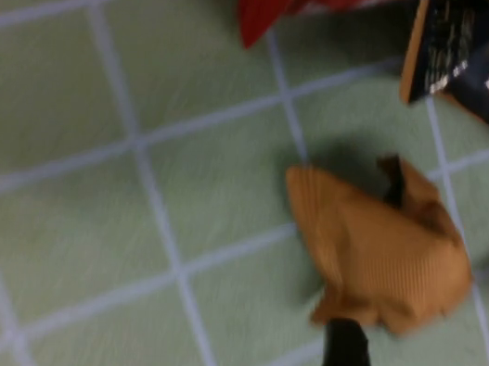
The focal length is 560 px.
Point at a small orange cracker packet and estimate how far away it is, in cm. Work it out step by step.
Position in the image: (392, 260)
Edges: (312, 256), (457, 230)
Apparent size = √((457 − 312)² + (256 − 230)²) = 147 px
Actual size ≈ 4.5 cm
Distance = focal length × actual size ÷ apparent size = 560 × 4.5 ÷ 147 = 17.1 cm
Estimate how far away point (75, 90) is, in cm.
16.3
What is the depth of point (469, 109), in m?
0.184
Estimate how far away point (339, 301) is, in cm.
17.7
